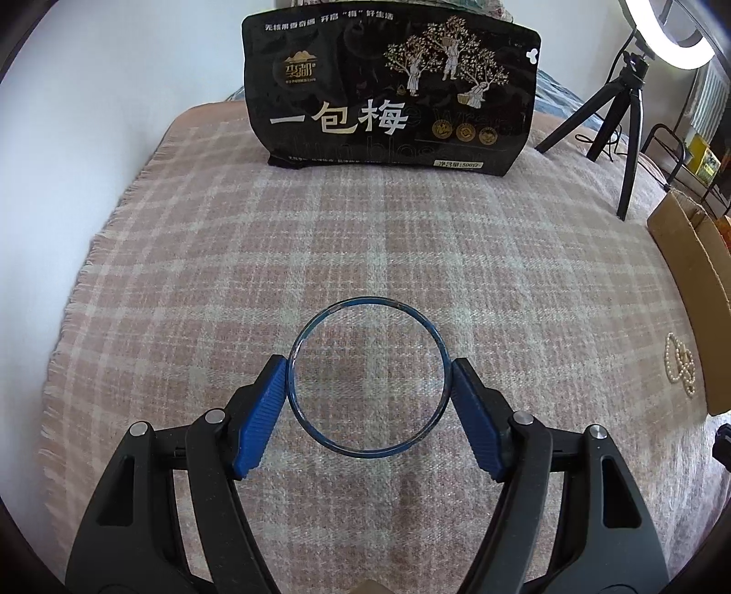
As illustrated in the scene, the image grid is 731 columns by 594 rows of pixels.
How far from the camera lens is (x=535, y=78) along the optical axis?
149mm

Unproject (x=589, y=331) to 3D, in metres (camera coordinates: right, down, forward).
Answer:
(0.152, 0.030, 0.146)

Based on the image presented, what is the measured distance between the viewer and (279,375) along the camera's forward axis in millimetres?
103

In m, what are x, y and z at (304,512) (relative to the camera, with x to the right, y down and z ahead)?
(-0.029, 0.106, 0.099)

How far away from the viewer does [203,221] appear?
19.6cm

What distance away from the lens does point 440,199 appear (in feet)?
0.680

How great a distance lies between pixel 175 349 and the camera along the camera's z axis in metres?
0.139

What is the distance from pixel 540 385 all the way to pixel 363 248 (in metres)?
0.138

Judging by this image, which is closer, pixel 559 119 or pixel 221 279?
pixel 221 279

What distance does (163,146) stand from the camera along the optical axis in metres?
0.268

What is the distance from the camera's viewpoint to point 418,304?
0.159m

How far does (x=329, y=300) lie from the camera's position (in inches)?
6.28

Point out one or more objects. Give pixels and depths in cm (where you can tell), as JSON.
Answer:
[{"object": "blue bangle", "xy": [368, 377]}, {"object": "plaid blanket", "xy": [228, 256], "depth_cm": 17.6}]

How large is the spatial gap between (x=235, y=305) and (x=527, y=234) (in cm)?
21.3

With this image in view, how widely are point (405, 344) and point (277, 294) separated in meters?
0.079

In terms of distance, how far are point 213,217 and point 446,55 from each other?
0.724 feet

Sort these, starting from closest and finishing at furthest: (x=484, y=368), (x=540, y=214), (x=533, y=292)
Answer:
(x=484, y=368) < (x=533, y=292) < (x=540, y=214)
